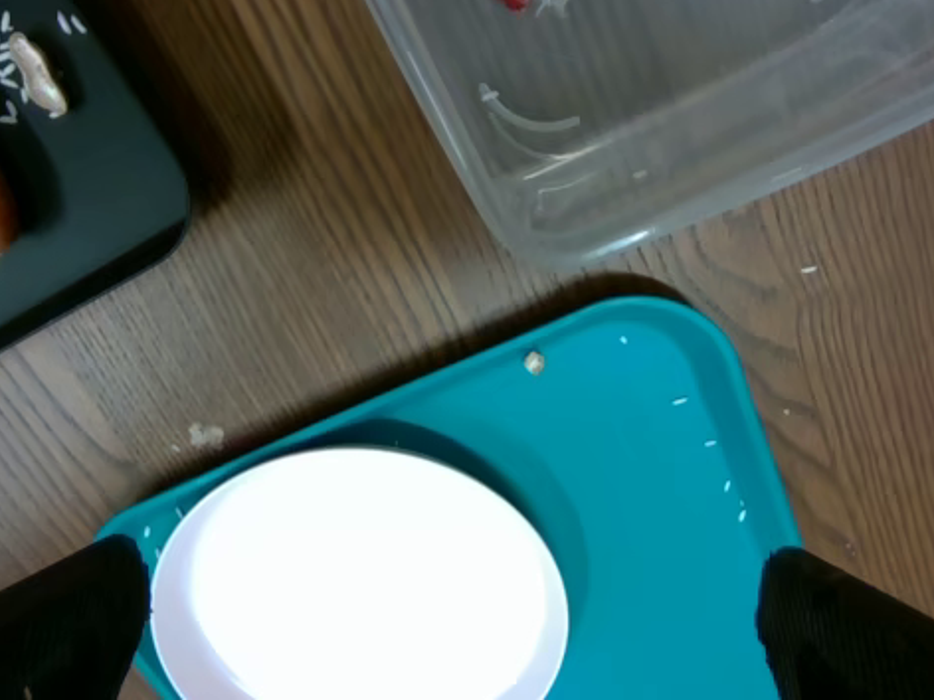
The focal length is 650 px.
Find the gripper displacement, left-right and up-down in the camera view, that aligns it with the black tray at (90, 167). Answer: Left: 137 mm; up: 27 mm.
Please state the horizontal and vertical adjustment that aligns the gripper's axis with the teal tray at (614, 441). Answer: Right: 70 mm; down: 90 mm.
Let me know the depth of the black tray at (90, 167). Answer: 239 mm.
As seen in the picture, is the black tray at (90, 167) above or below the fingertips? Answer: Above.
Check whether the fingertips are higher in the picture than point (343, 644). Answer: Yes.
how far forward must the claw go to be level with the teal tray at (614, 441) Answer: 166 mm.
